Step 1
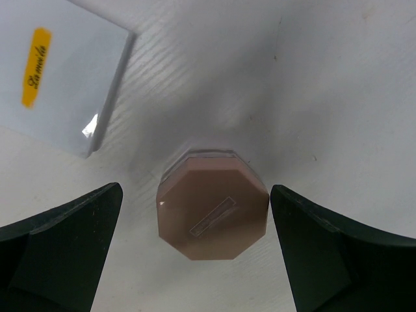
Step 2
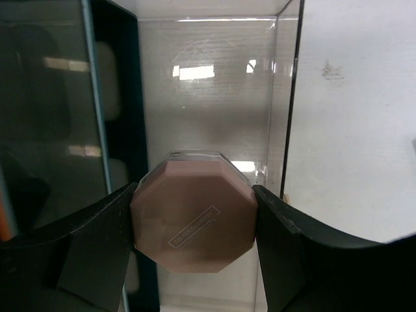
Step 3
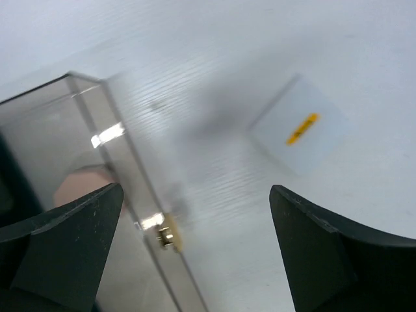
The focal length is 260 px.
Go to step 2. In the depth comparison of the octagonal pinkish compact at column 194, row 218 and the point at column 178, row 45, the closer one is the octagonal pinkish compact at column 194, row 218.
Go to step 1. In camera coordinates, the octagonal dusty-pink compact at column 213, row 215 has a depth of 14.2cm.
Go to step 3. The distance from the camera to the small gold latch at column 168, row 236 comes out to 26.7cm.
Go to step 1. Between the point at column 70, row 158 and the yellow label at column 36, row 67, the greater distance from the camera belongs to the point at column 70, row 158.
